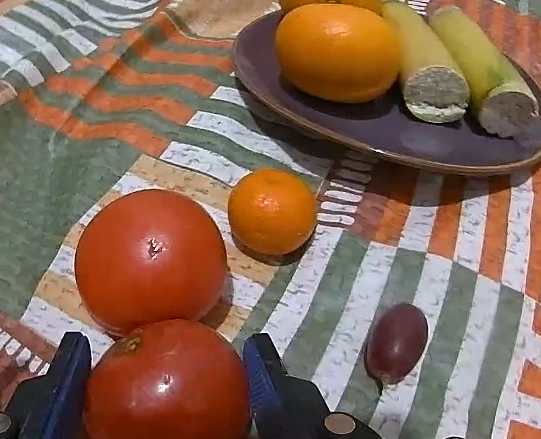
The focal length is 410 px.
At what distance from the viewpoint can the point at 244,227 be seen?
15.3cm

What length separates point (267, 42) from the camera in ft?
0.796

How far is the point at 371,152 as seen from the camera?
16.4 centimetres

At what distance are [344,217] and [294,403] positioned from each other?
10.0 centimetres

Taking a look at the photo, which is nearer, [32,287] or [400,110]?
[32,287]

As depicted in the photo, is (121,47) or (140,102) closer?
(140,102)

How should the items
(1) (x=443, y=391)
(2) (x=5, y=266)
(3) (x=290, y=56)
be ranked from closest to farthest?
(1) (x=443, y=391) < (2) (x=5, y=266) < (3) (x=290, y=56)

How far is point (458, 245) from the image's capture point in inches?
6.24

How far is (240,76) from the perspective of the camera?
0.200m

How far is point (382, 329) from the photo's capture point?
0.427 feet

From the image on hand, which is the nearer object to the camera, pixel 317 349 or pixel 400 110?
pixel 317 349

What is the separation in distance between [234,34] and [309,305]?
0.197 metres

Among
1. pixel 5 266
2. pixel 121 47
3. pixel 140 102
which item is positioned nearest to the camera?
pixel 5 266

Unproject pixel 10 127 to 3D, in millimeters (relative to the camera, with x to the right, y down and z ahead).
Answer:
(-145, -56, 200)

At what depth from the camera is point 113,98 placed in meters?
0.223

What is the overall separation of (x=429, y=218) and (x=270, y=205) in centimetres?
7.3

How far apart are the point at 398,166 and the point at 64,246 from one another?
0.508 ft

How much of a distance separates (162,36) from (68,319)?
0.198 meters

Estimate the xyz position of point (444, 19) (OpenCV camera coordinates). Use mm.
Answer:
(120, -127, 232)

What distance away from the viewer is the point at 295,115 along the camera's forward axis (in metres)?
0.176

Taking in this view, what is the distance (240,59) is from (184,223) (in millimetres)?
129

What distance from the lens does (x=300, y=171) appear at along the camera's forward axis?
19.5cm

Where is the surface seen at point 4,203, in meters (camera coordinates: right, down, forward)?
(-0.132, -0.010, 0.178)
